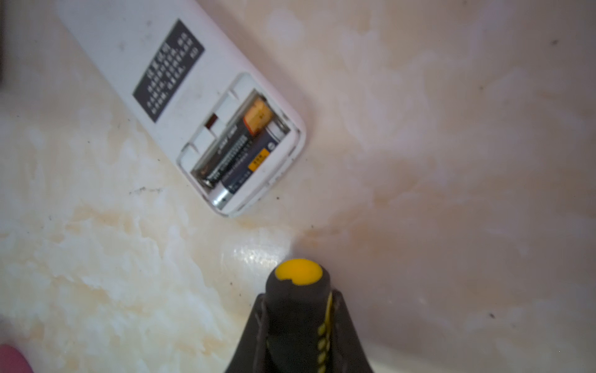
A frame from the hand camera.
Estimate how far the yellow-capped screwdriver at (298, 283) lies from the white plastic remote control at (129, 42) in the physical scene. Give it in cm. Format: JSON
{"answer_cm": 11.9}

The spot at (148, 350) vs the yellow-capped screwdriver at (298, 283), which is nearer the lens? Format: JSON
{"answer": "yellow-capped screwdriver at (298, 283)"}

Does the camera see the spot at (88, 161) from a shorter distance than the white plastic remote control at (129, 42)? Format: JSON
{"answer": false}

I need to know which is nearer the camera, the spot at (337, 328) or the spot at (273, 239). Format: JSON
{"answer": "spot at (337, 328)"}

